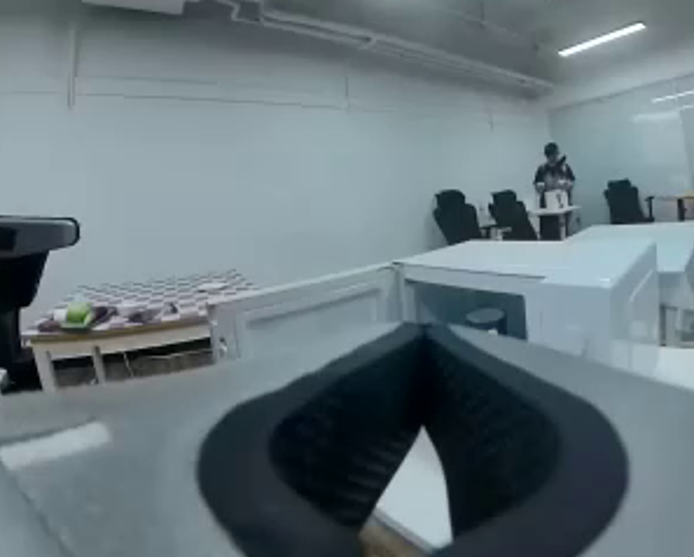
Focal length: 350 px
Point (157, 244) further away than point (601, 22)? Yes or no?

No

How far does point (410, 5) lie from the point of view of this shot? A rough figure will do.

The depth is 3.7 m.

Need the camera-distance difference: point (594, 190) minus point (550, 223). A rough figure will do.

By about 0.9 m.

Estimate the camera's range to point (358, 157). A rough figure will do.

4.0 m, roughly.

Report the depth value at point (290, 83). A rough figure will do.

The depth is 3.5 m.

